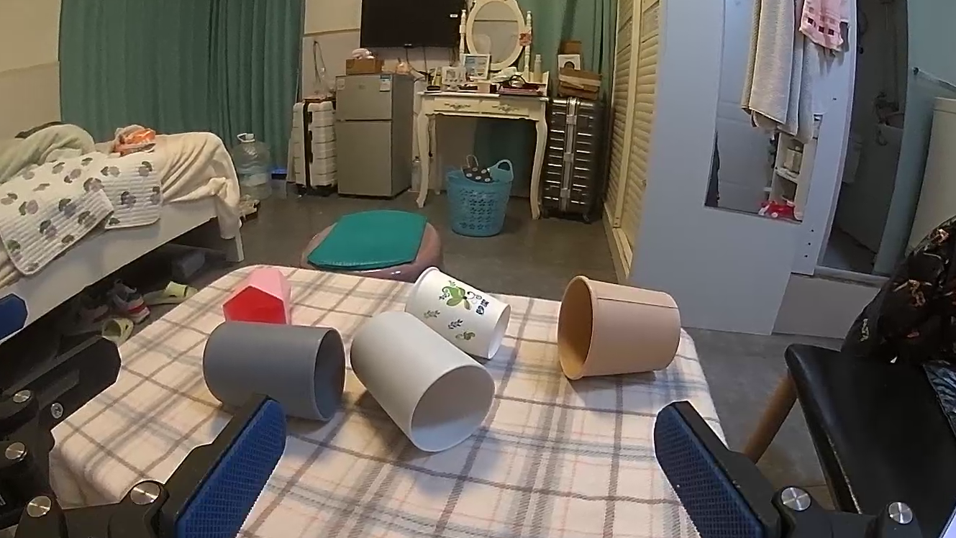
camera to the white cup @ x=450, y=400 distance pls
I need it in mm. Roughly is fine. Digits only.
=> 311
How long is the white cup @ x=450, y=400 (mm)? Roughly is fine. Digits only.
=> 114
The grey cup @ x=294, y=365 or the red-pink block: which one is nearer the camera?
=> grey cup
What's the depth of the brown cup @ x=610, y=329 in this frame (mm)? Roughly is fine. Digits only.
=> 334
